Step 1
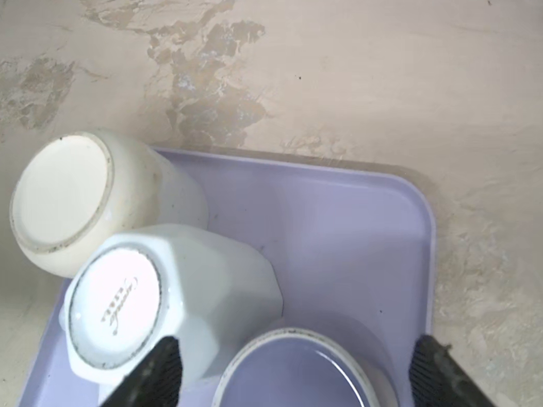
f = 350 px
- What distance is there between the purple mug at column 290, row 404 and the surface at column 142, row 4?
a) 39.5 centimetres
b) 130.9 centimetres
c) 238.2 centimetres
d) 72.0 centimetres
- a
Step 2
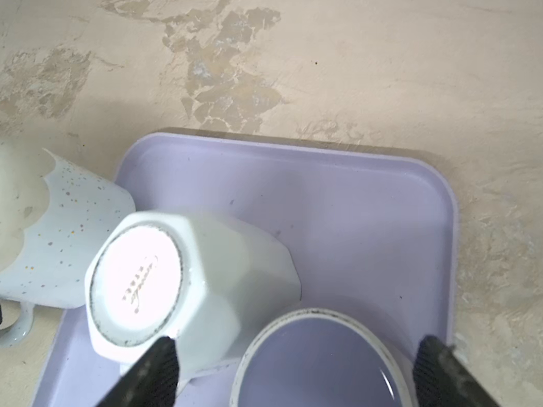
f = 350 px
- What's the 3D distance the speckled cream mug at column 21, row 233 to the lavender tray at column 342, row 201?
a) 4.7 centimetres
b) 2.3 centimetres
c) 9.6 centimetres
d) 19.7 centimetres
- d
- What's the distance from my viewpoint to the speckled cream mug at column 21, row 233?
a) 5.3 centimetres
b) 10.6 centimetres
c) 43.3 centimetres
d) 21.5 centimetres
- d
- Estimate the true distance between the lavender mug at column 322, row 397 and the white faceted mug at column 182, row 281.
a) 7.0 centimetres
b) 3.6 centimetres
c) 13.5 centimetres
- a
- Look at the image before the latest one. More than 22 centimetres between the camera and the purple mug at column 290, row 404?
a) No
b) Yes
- a
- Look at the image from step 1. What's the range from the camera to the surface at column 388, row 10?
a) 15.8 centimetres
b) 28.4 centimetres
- b
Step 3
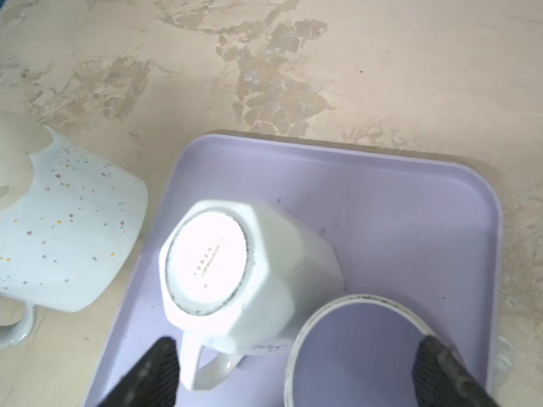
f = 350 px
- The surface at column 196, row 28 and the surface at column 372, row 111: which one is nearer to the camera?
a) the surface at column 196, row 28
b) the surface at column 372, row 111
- b
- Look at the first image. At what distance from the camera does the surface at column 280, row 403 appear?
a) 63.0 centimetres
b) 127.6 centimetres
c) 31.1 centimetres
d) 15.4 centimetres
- d
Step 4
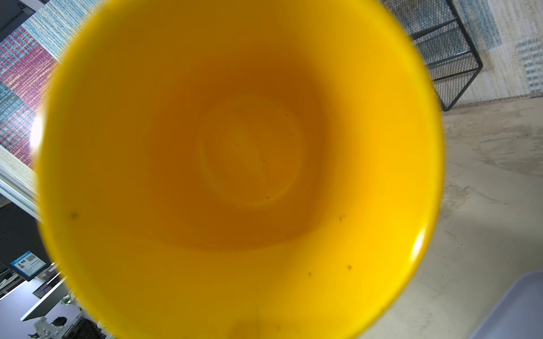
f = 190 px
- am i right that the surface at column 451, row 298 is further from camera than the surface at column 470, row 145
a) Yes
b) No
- b
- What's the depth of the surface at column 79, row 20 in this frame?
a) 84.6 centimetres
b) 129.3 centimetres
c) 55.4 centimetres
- c
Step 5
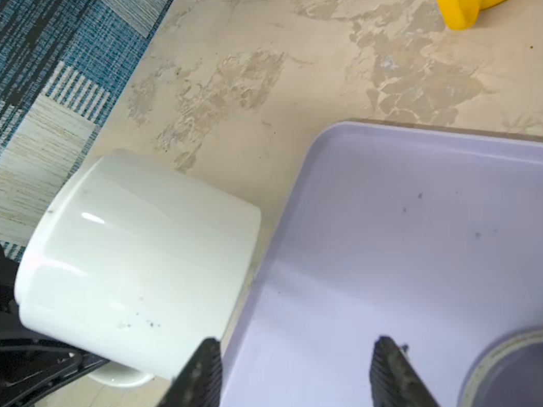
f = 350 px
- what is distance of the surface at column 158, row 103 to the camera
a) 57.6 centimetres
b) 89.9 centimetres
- a
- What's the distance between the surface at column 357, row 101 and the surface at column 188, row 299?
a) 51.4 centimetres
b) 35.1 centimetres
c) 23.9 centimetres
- c
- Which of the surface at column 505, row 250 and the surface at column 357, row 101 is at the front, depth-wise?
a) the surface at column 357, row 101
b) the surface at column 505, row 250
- b
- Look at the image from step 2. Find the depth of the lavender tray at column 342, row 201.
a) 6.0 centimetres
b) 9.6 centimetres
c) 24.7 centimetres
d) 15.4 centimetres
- c
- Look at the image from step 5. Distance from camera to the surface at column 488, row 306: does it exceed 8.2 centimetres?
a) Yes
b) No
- a
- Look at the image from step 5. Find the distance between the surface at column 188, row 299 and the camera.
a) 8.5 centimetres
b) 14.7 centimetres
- b
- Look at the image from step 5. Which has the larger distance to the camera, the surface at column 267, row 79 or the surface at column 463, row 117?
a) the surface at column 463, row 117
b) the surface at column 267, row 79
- b
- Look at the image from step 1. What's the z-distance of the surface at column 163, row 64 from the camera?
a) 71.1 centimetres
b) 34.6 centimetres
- b
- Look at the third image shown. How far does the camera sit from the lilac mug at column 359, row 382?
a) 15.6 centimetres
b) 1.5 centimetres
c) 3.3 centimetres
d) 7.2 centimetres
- a
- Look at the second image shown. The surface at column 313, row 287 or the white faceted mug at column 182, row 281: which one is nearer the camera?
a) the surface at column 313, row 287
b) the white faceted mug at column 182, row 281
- b
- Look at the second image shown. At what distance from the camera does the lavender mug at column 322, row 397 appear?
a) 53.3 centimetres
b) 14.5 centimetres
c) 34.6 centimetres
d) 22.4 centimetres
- b
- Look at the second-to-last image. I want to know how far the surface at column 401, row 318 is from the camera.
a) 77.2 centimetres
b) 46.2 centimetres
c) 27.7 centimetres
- c
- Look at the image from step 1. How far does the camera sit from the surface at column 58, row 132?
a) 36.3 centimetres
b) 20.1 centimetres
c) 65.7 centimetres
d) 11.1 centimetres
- a
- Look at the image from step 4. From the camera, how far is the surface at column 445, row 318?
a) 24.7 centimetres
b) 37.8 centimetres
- a
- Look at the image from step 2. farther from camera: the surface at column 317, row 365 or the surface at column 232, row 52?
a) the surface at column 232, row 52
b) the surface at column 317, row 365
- a
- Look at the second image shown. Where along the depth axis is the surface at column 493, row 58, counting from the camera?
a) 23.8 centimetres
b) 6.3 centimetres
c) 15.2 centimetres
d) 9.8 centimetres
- a
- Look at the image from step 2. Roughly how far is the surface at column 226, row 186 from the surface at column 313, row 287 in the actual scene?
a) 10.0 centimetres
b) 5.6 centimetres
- a
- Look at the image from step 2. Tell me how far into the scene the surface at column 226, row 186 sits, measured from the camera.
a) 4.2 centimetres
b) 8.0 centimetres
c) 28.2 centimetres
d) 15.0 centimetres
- c
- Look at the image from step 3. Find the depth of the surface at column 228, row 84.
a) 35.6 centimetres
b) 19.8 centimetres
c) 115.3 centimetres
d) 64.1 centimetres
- a
